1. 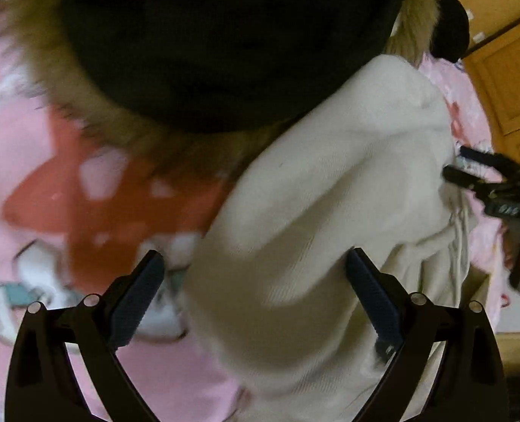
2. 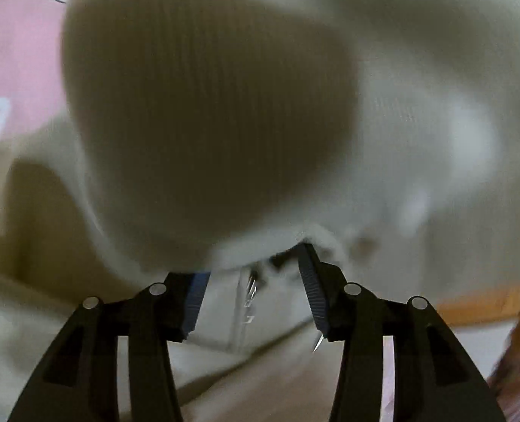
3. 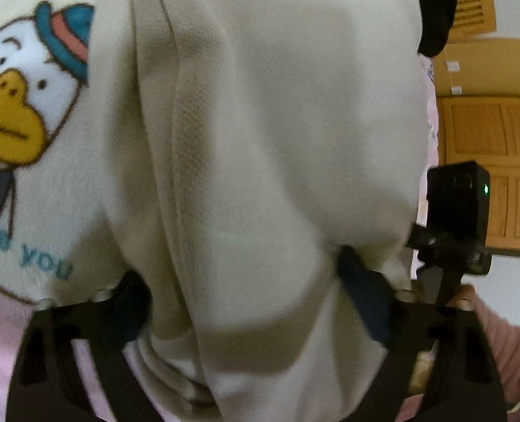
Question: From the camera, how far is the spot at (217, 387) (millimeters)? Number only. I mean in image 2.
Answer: 137

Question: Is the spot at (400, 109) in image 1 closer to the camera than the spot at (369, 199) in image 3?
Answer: Nope.

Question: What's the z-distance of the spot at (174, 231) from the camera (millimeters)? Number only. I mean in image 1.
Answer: 126

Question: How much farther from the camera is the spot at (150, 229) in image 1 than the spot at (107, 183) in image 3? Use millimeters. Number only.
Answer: 54

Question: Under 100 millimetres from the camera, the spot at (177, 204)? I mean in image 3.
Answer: Yep.

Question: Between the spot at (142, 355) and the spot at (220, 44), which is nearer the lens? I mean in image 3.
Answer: spot at (220, 44)

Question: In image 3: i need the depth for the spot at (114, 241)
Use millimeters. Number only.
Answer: 78

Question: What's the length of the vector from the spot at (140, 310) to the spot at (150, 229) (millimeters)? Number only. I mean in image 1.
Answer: 49

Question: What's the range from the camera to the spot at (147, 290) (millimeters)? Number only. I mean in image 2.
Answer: 75

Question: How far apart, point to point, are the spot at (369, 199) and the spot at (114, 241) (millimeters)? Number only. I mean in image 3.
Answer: 109

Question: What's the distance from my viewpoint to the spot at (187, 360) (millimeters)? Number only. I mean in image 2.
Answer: 127

